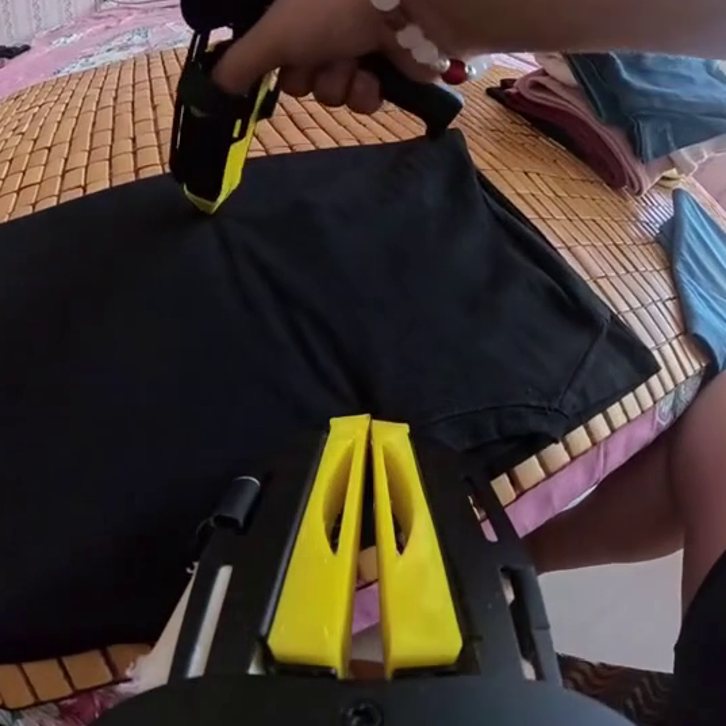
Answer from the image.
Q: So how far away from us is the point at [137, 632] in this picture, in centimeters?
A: 11.6 centimeters
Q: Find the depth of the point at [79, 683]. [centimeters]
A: 9.9 centimeters
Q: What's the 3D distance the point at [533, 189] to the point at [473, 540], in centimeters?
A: 41.0 centimeters
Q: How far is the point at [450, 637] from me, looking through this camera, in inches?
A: 2.2 inches
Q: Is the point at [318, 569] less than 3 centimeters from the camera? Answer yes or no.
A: no
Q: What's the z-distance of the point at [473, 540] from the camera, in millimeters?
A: 75 millimeters
